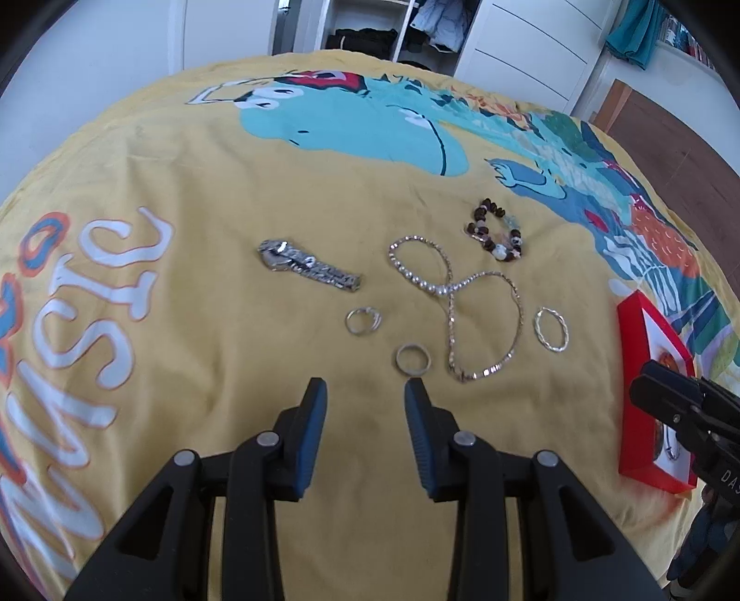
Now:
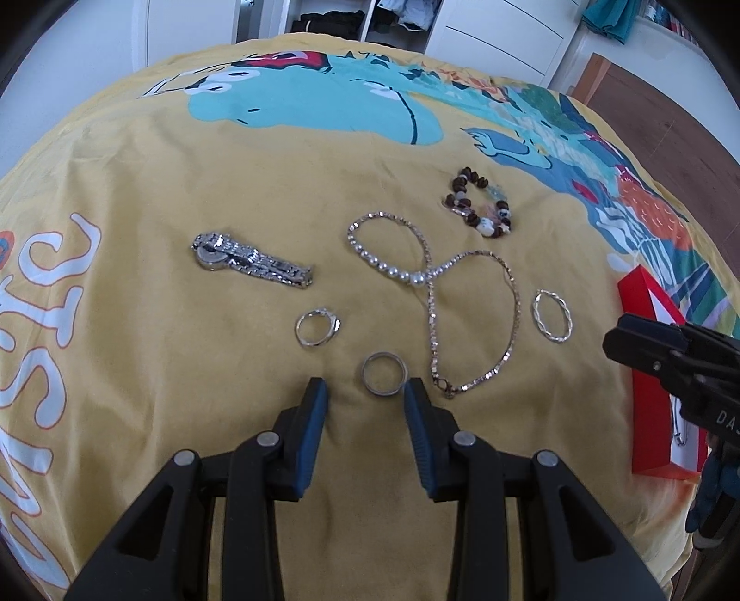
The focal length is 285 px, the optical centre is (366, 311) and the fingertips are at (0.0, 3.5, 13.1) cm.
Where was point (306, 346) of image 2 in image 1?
[354, 333]
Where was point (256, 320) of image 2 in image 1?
[314, 312]
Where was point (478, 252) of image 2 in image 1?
[491, 273]
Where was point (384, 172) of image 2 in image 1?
[418, 201]
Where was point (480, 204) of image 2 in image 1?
[496, 231]
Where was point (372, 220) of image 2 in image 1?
[408, 242]
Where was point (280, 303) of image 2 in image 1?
[334, 301]
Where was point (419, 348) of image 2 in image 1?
[440, 343]
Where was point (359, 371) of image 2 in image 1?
[394, 356]
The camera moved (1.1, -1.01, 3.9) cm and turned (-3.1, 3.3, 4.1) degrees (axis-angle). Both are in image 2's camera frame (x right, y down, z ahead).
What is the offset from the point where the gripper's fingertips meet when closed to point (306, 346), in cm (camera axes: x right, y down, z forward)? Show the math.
Same point in image 1: (354, 333)
Lens distortion: small
With the camera's turn undone = (354, 333) rotated by (3.1, -3.3, -4.1) degrees = (339, 319)
Disparity in x = 339 - 306 = 33 px
Pixels from centre = 339 - 366 = -27 px
Depth = (focal length * move right - pixels from centre * move ahead) / disparity = (285 * 1.1 - (-27) * 3.9) / 33 = (313.5 - (-105.3)) / 33 = 418.8 / 33 = 12.7 cm
Right of the camera = (x - centre x) * depth / focal length = (306 - 366) * 12.7 / 285 = -2.7 cm
Down from the camera = (y - centre y) * depth / focal length = (346 - 311) * 12.7 / 285 = 1.6 cm
From the fingertips = (right, down, depth) - fingertips = (-2.7, 1.6, 12.7) - (0.0, 3.5, 13.1) = (-2.7, -1.9, -0.4) cm
Between the fingers? no
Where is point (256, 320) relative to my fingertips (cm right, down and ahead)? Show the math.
Same point in image 1: (314, 312)
Lens distortion: too large to triangulate
Estimated depth ≈ 12.4 cm
Right of the camera ≈ -5.0 cm
Down from the camera ≈ 0.4 cm
From the fingertips = (right, down, depth) - fingertips = (-5.0, 0.4, 12.4) - (0.0, 3.5, 13.1) = (-5.0, -3.1, -0.7) cm
Between the fingers? no
